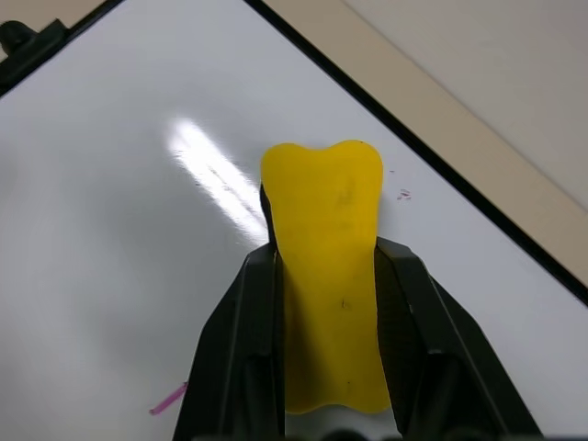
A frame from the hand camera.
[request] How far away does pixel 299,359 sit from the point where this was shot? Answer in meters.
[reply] 0.089 meters.
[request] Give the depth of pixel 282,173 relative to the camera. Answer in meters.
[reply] 0.095 meters.
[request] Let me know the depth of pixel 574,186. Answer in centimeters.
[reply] 12.5 centimeters.
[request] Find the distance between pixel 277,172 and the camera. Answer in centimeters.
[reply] 9.5 centimeters.
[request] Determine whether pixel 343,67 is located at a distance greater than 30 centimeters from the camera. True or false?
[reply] False.
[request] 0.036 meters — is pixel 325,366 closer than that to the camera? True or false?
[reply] False.
